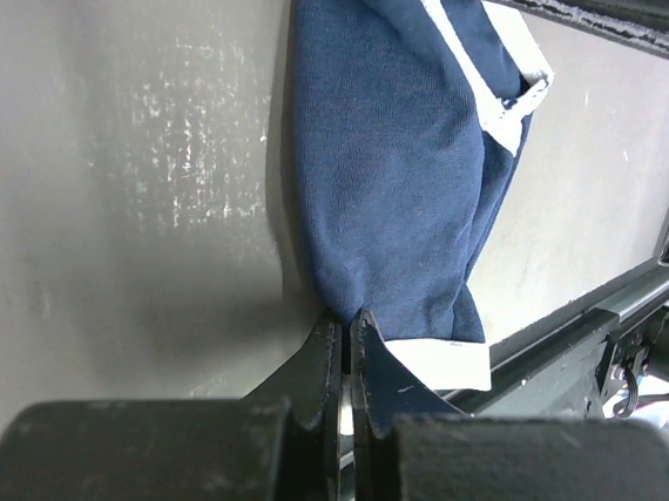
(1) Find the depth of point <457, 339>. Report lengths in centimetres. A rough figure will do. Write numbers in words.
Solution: Sixteen centimetres
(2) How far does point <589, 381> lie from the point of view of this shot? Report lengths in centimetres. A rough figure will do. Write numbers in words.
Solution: Thirty-six centimetres
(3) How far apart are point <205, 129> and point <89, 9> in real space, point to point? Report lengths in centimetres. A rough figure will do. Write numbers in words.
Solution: Three centimetres
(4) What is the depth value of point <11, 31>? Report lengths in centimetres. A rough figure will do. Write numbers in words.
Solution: Eight centimetres
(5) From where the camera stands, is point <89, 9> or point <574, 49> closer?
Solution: Point <89, 9>
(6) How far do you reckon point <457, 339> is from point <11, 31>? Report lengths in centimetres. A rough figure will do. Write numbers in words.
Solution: Fifteen centimetres
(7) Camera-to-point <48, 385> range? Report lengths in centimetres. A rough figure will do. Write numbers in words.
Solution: Ten centimetres
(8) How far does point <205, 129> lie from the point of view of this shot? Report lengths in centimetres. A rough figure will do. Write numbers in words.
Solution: Eleven centimetres
